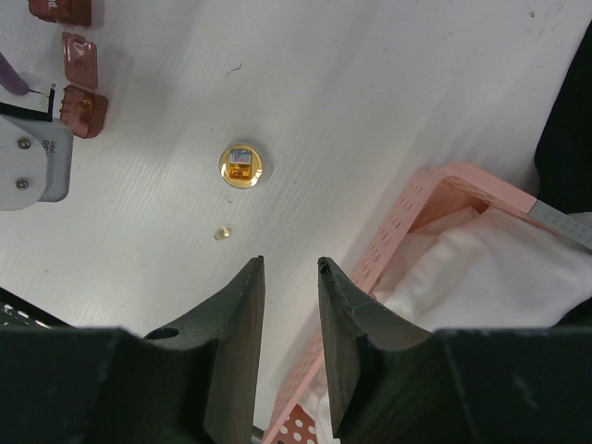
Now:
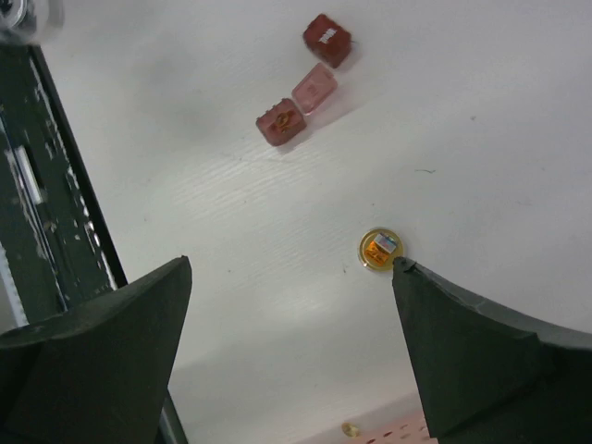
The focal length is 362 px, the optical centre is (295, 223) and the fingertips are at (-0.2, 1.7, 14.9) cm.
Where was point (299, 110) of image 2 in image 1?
[87, 90]
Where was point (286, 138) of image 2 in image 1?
[99, 124]
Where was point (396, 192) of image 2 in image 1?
[223, 106]
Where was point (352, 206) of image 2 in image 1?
[197, 144]
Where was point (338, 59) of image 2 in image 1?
[86, 16]
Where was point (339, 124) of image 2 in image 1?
[135, 79]
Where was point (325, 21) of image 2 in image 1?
out of view
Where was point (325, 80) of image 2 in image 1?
[82, 48]
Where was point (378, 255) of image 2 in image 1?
[241, 172]
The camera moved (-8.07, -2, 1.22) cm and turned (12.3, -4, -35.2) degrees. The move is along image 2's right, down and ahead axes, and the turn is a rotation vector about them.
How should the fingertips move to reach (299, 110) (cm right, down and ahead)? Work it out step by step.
Match in image 1: (87, 90)
Lens distortion: small
Without the rotation = (87, 90) rotated by (-12.3, 4, 35.2) degrees = (212, 94)
Shift in x = 212 − 299 = -87 px
Pixels from centre = 212 − 295 = -83 px
Depth = (focal length × move right − pixels from centre × move ahead) ÷ shift = (362 × (-8.07) − (-83) × 1.22) ÷ (-87) = (-2921.34 − (-101.26)) ÷ (-87) = -2820.08 ÷ (-87) = 32.4 cm
Right of the camera = (x − centre x) × depth ÷ focal length = (299 − 295) × 32.4 ÷ 362 = 0.4 cm
Down from the camera = (y − centre y) × depth ÷ focal length = (110 − 223) × 32.4 ÷ 362 = -10.1 cm
Offset = (right, down, depth) − fingertips = (0.4, -10.1, 32.4) − (-0.2, 1.7, 14.9) = (0.6, -11.8, 17.5) cm
Between the fingers? no
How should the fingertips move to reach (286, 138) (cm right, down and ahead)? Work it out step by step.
Match in image 1: (99, 124)
Lens distortion: small
Without the rotation = (99, 124) rotated by (-12.3, 4, 35.2) degrees = (202, 123)
Shift in x = 202 − 286 = -84 px
Pixels from centre = 202 − 295 = -93 px
Depth = (focal length × move right − pixels from centre × move ahead) ÷ shift = (362 × (-8.07) − (-93) × 1.22) ÷ (-84) = (-2921.34 − (-113.46)) ÷ (-84) = -2807.88 ÷ (-84) = 33.4 cm
Right of the camera = (x − centre x) × depth ÷ focal length = (286 − 295) × 33.4 ÷ 362 = -0.8 cm
Down from the camera = (y − centre y) × depth ÷ focal length = (138 − 223) × 33.4 ÷ 362 = -7.8 cm
Offset = (right, down, depth) − fingertips = (-0.8, -7.8, 33.4) − (-0.2, 1.7, 14.9) = (-0.6, -9.5, 18.5) cm
Between the fingers? no
